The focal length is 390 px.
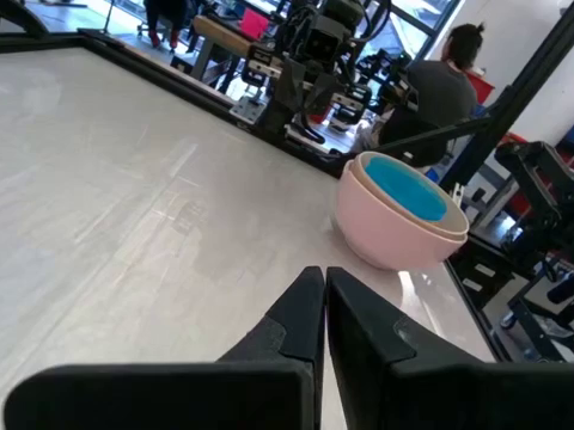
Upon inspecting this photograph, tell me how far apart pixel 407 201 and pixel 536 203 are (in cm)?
58.3

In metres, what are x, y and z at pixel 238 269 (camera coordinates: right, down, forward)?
(-0.048, 0.054, 0.386)

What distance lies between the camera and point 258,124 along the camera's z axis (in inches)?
29.58

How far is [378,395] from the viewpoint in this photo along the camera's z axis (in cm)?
6.1

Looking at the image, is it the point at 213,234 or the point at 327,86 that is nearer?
the point at 213,234

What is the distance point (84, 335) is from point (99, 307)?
0.026m

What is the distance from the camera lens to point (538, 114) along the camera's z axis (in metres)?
4.539

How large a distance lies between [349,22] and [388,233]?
1.095 ft

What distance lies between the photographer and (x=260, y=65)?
0.563 metres

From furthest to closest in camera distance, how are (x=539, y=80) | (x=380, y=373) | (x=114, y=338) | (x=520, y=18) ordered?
(x=520, y=18) → (x=539, y=80) → (x=114, y=338) → (x=380, y=373)

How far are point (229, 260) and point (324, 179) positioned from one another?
16.56 inches

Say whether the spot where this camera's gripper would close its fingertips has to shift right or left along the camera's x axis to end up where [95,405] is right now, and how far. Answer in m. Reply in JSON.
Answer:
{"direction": "left", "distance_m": 0.029}

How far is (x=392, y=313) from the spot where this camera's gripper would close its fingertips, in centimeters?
3.5

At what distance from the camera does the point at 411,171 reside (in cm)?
58.3

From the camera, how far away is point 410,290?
540 millimetres

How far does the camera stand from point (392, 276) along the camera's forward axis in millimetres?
548

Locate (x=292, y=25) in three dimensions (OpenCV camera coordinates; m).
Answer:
(0.009, -0.306, 0.626)

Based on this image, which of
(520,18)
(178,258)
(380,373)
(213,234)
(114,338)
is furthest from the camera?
(520,18)

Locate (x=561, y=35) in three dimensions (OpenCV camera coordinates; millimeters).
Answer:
(483, -316, 675)

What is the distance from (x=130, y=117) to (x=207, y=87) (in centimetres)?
29.7

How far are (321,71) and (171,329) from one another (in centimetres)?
42.5

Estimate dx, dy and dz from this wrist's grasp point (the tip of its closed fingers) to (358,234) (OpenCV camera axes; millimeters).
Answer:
(82, 5, 391)

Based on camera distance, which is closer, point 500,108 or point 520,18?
point 500,108

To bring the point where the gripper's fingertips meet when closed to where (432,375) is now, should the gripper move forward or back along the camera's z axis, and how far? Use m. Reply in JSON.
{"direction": "back", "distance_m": 0.065}

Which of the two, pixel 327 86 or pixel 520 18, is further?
pixel 520 18

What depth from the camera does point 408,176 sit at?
1.895 feet

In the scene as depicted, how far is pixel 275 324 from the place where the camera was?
7.2 centimetres
